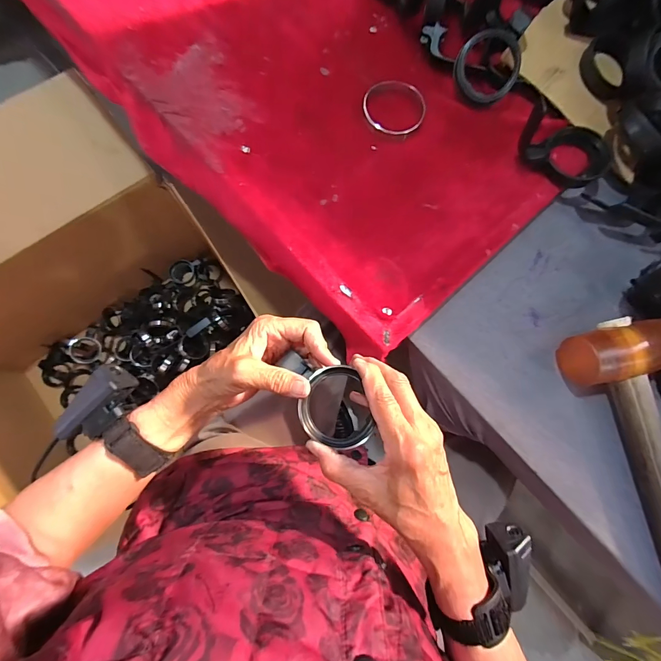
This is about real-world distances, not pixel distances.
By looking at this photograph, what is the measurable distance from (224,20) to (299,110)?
0.154 metres

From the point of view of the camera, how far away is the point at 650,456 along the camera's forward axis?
1.107 feet

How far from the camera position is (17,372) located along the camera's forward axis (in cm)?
99.3

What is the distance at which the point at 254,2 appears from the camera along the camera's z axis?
0.441m

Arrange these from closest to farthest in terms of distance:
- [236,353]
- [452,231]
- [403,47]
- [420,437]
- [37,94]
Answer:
[420,437] → [236,353] → [452,231] → [403,47] → [37,94]

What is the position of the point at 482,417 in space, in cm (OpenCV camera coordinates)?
(16.2, 9.2, 36.9)

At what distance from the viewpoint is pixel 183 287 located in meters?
1.098

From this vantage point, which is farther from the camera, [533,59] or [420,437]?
[533,59]

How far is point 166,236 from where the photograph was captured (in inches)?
36.72

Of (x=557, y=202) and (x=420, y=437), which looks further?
(x=557, y=202)

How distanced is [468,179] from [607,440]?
328 millimetres

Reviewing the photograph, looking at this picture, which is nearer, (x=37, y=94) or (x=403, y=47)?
(x=403, y=47)

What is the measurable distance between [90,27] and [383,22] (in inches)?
13.65

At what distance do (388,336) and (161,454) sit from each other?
244 millimetres

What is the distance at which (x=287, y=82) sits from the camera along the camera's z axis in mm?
417

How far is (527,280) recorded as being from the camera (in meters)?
0.402

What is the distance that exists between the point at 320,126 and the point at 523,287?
0.297 meters

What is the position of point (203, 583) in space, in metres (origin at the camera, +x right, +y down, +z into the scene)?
(-0.076, 0.152, 0.212)

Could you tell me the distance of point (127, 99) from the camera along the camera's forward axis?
438mm

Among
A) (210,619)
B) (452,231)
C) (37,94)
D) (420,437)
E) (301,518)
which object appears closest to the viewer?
(210,619)

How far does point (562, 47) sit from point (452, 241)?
0.281 metres

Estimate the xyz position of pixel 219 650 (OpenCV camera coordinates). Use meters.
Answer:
(-0.055, 0.160, 0.176)

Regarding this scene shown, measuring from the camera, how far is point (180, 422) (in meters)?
0.330
